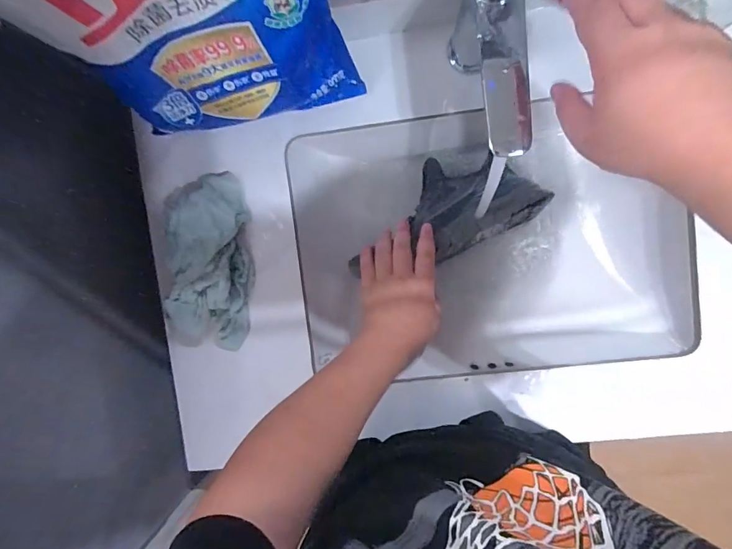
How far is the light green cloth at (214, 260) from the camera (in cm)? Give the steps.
Endpoints: (226, 170), (224, 349)
Actual size ~ 20.4 cm
Apparent size = sqrt((226 - 224)**2 + (349 - 170)**2) = 179 px
Focal length ~ 400 px
Depth = focal length * actual size / apparent size = 400 * 20.4 / 179 = 45.6 cm
